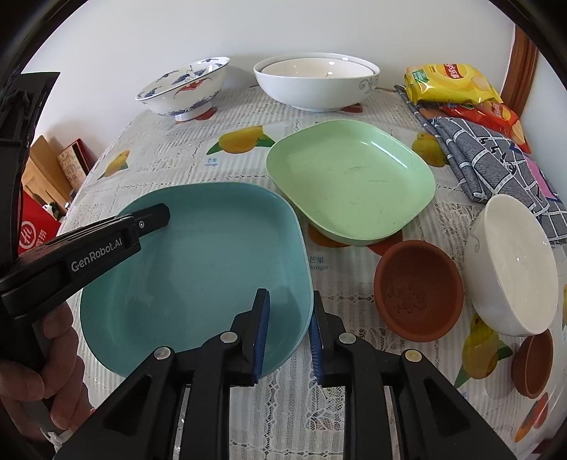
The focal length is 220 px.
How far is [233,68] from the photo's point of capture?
34.5 cm

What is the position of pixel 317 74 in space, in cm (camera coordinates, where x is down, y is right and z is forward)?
(-31.2, 5.5, 31.9)

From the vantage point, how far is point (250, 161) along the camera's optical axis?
23.4 centimetres

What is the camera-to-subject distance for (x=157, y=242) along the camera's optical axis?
6.30 inches

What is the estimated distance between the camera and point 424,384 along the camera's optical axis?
5.1 centimetres

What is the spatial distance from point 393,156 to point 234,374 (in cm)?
24.1

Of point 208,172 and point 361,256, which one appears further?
point 208,172

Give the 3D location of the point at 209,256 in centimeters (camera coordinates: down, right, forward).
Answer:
(1.1, -6.0, 16.0)

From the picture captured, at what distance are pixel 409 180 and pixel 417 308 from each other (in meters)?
0.137

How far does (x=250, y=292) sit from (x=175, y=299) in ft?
0.197

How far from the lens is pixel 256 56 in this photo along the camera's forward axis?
1.059 feet

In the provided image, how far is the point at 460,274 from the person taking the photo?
15.0 cm

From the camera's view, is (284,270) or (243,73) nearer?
(284,270)

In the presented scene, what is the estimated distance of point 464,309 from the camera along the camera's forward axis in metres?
0.135

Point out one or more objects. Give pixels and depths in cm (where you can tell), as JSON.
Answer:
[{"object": "white bowl", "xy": [510, 265]}, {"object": "teal plate", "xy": [198, 269], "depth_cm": 15.6}, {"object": "checked cloth", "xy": [496, 162]}, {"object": "green plate", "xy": [351, 180], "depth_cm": 20.8}, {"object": "smaller brown bowl", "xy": [533, 360]}]

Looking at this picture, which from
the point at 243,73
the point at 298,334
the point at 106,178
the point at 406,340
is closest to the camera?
the point at 298,334

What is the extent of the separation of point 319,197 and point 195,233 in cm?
11.5

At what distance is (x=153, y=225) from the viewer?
142 millimetres
